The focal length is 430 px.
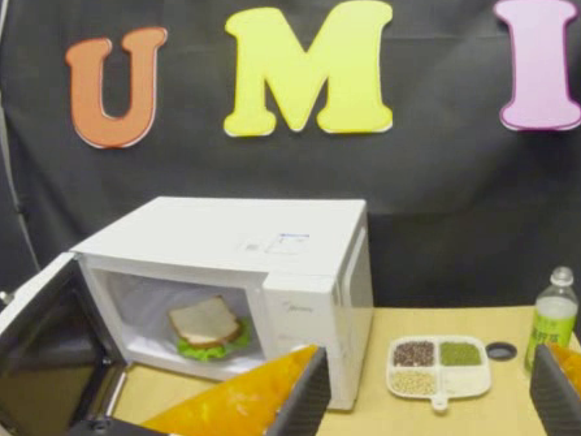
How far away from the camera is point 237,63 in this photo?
834mm

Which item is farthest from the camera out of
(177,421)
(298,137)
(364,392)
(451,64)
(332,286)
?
(298,137)

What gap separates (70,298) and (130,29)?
71.7 centimetres

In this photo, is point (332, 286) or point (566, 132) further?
point (566, 132)

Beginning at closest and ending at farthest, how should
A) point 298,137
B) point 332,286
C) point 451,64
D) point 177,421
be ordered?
point 177,421 < point 332,286 < point 451,64 < point 298,137

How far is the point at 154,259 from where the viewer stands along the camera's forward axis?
1.731ft

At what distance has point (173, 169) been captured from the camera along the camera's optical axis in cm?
95.2

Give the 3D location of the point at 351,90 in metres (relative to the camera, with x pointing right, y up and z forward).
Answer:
(0.113, 0.287, 0.788)

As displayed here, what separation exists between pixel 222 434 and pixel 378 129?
76.9 cm

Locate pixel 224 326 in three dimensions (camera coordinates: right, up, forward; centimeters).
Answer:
(-11.6, -19.6, 65.4)

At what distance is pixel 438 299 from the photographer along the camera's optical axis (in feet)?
2.773

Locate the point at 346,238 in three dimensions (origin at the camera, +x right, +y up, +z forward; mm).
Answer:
(74, -32, 553)

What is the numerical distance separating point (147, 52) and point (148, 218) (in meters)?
0.480

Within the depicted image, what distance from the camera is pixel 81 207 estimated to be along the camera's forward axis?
1.075 metres

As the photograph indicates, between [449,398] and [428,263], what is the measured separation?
0.377m

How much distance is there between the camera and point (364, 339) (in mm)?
636

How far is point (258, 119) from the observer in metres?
0.862

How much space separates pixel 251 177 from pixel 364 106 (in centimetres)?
29.9

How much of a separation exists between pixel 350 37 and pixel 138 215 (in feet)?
1.834

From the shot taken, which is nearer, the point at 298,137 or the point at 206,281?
the point at 206,281

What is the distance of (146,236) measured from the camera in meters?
0.612

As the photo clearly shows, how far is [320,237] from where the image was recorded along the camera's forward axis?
0.564 meters
